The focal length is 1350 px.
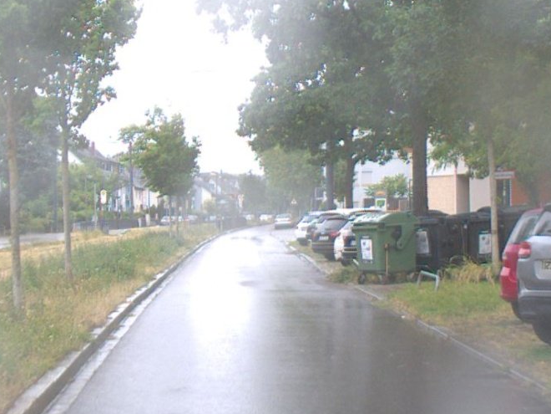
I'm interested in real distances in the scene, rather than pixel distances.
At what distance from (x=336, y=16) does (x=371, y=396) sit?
730 inches

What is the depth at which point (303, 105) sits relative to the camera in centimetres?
5461

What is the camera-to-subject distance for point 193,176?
71589mm

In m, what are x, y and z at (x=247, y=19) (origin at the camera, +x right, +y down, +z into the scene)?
(-0.67, -4.21, 31.80)

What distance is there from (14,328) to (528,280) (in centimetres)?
572

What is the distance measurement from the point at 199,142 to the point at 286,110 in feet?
33.1

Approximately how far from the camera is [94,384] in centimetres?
1200

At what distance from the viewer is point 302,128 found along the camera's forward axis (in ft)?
186

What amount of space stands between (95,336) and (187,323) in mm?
3412

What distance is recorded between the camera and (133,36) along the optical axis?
2197 centimetres

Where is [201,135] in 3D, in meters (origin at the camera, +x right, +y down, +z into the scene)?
(-3.54, -3.20, 64.15)

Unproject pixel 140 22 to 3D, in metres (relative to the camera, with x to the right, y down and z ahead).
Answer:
(-2.19, -2.85, 21.80)

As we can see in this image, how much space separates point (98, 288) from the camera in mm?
22523

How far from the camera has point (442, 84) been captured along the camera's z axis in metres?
23.3

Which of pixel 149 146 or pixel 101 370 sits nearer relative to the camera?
pixel 101 370

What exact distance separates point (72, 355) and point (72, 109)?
1034cm

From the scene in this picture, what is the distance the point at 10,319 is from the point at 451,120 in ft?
50.1

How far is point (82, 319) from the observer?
1666 centimetres

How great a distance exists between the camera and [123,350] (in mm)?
14580
